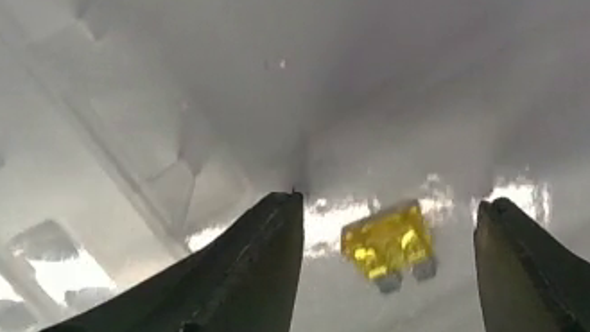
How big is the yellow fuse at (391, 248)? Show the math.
Real size ≈ 1.9 cm
Edge pixels: (352, 262), (429, 235)
Size in pixels = √((429 - 352)² + (262 - 235)²) = 82 px
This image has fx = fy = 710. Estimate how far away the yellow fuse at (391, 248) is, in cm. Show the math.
Depth = focal length × real size / size in pixels = 710 × 1.9 / 82 = 16.5 cm
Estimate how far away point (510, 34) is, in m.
0.141
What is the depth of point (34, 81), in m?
0.141
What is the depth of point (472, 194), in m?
0.157
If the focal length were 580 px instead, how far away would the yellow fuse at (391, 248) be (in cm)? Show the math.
Depth = focal length × real size / size in pixels = 580 × 1.9 / 82 = 13.4 cm
